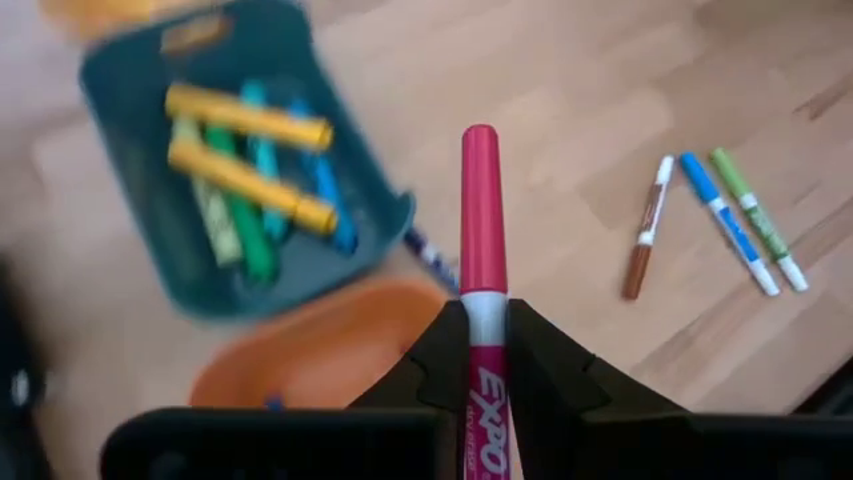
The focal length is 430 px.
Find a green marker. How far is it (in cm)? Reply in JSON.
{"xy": [736, 184], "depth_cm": 37.4}
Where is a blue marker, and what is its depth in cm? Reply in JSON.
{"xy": [703, 186], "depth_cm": 37.0}
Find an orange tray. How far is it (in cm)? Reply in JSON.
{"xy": [312, 359], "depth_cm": 29.6}
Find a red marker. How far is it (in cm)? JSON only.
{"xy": [484, 255], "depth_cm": 10.3}
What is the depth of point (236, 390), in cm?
26.1
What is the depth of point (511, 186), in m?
0.36
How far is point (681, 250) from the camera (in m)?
0.36
